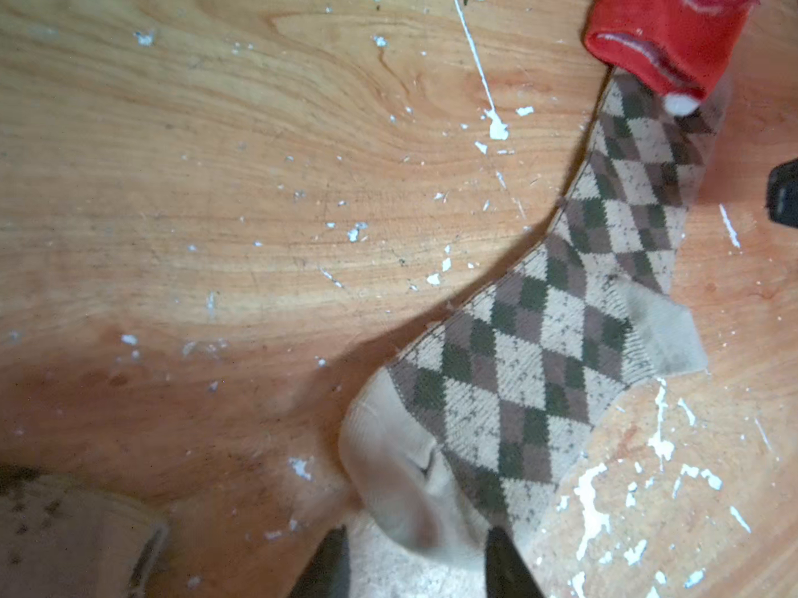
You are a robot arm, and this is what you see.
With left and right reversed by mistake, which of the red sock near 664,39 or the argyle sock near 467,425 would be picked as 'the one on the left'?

The red sock

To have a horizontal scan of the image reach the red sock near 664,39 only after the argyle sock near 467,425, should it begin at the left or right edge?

Left

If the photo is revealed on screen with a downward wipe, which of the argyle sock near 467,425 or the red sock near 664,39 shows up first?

The red sock

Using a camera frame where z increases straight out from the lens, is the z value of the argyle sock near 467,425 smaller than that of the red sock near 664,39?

Yes

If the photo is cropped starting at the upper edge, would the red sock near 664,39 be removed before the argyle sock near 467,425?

Yes

